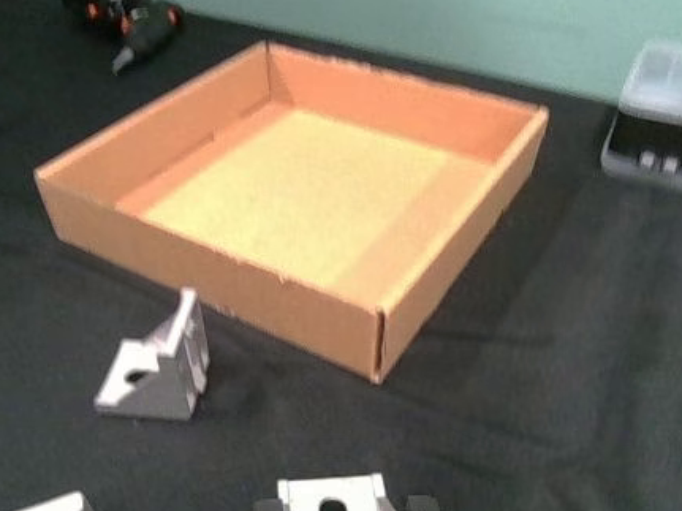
**Question:** distance the surface at (608, 29) and the surface at (301, 121)
Give it in inches. Write numbers in words.
**Answer:** seventeen inches

**Question:** depth of the surface at (608, 29) relative to the surface at (301, 121), how much more
Give it in inches. Write numbers in words.
**Answer:** ten inches

**Question:** What's the z-distance of the surface at (293, 507) from the camera in inches? Write numbers in words.
**Answer:** six inches

**Question:** Is the surface at (192, 413) more remote from the camera than the surface at (282, 264)?
**Answer:** nope

